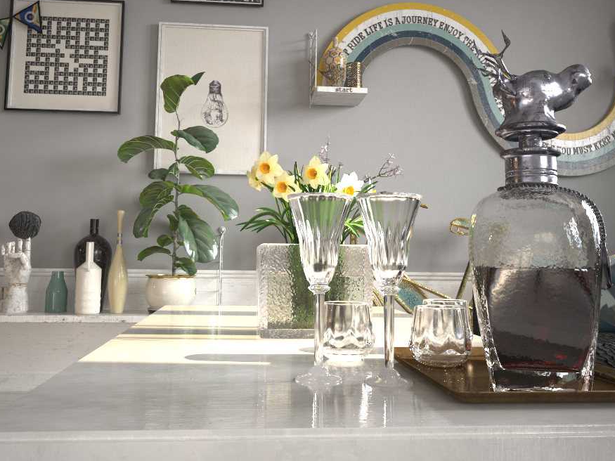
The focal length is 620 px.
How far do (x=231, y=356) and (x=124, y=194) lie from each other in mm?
2418

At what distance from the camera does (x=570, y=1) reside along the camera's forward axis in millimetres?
3503

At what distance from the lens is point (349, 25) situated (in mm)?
3318

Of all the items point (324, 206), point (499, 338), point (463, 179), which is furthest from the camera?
point (463, 179)

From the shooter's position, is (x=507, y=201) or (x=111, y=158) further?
(x=111, y=158)

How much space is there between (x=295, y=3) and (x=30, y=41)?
4.60 ft

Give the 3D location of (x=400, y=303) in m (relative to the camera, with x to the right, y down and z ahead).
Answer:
(0.46, 0.36, 3.11)

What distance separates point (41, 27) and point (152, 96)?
67 cm

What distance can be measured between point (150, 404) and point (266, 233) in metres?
2.63

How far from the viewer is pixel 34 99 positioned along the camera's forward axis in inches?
123

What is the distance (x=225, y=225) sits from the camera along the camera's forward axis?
3.23 meters

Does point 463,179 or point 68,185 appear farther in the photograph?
point 463,179

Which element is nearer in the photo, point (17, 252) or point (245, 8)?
point (17, 252)

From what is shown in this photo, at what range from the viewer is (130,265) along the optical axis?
3.17m

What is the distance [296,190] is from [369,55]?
235cm

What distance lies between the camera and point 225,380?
758 mm

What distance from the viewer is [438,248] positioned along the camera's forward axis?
3354 millimetres

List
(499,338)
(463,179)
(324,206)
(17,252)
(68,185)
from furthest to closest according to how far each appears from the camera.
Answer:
(463,179), (68,185), (17,252), (324,206), (499,338)

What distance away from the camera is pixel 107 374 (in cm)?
78

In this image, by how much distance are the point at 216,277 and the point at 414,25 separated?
5.67 feet

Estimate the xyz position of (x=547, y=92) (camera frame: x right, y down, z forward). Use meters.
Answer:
(0.28, -0.16, 0.73)

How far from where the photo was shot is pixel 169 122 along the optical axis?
3202 mm

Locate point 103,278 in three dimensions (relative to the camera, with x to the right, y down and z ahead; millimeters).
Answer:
(-987, 232, 3012)
